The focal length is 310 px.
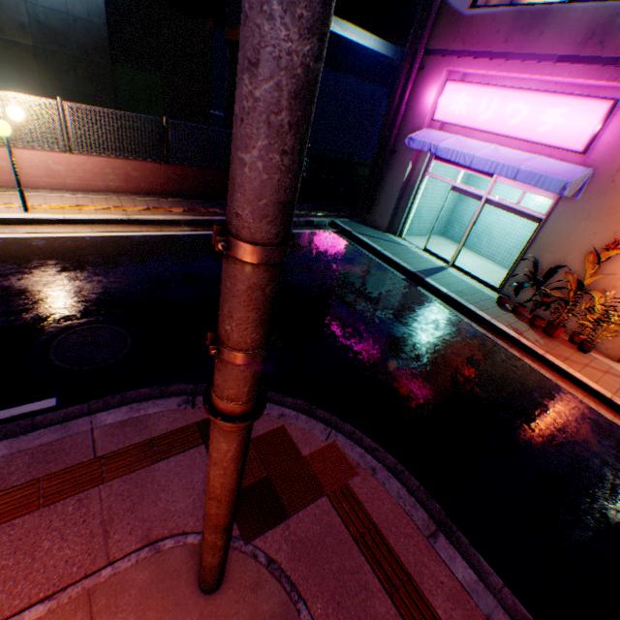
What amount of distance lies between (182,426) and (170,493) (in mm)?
782

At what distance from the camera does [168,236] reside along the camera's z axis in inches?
332

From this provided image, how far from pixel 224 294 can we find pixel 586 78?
10399 mm

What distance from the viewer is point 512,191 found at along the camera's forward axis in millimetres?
11547

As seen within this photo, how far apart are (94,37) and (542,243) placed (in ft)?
69.8

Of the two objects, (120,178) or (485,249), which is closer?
(120,178)

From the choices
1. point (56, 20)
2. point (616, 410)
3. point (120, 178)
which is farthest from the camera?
point (56, 20)

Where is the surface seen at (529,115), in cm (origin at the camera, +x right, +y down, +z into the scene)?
(576, -510, 813)

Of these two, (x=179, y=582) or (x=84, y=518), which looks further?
(x=84, y=518)

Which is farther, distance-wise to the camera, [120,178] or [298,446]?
[120,178]

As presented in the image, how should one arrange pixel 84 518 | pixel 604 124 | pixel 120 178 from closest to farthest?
1. pixel 84 518
2. pixel 604 124
3. pixel 120 178

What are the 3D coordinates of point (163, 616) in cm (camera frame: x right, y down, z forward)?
(-116, 243, 246)

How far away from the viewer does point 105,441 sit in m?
3.46

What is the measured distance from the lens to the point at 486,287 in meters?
10.0

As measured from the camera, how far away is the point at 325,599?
2762 mm

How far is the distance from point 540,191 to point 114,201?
12.1 metres

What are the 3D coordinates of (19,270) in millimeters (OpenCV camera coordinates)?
(-5517, -746, 5895)

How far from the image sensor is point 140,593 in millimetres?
2539

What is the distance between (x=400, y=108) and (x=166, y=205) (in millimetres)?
8506

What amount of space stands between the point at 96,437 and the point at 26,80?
64.9 feet

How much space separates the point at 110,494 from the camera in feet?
10.0

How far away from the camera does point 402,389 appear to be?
18.1 ft

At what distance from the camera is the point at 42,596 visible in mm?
2404
